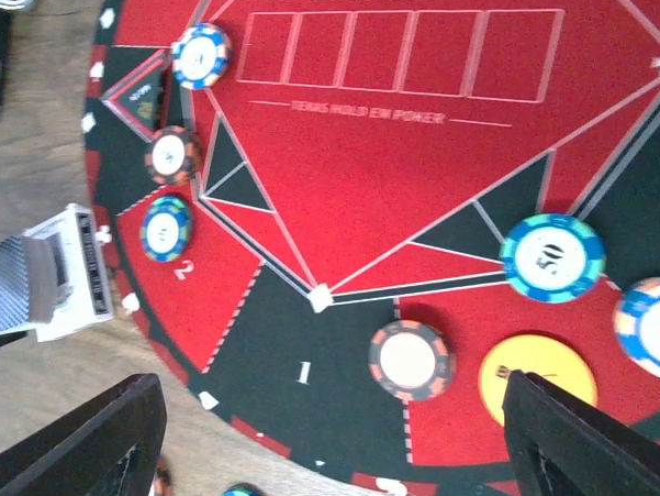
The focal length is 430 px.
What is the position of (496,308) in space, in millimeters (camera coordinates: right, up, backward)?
(83, -30, -212)

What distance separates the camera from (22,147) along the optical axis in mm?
379

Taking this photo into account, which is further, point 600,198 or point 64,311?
point 64,311

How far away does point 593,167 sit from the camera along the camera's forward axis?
0.197 metres

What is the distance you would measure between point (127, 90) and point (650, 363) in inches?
14.06

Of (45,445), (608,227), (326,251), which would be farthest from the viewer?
(326,251)

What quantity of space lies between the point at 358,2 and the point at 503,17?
83mm

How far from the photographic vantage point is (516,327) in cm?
20.8

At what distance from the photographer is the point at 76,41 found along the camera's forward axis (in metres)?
0.355

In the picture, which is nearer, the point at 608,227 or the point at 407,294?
the point at 608,227

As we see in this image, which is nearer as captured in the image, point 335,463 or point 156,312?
point 335,463

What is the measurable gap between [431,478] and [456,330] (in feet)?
0.259

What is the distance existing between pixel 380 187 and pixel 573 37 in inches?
4.58

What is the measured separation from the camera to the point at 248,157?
0.275 meters

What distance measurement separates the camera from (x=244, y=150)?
0.910ft

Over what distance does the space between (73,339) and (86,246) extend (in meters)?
0.081

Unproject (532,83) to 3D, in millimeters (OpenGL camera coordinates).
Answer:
(99, 81, -209)

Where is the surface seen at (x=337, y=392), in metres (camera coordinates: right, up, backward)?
(0.004, -0.082, -0.246)

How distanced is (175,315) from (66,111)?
20.8cm

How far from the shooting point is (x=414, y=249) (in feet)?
0.755

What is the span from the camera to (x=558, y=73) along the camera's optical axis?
0.204 meters

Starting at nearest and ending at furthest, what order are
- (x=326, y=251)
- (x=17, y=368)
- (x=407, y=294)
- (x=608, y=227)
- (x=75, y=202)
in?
(x=608, y=227), (x=407, y=294), (x=326, y=251), (x=75, y=202), (x=17, y=368)

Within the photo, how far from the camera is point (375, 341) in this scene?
224 mm
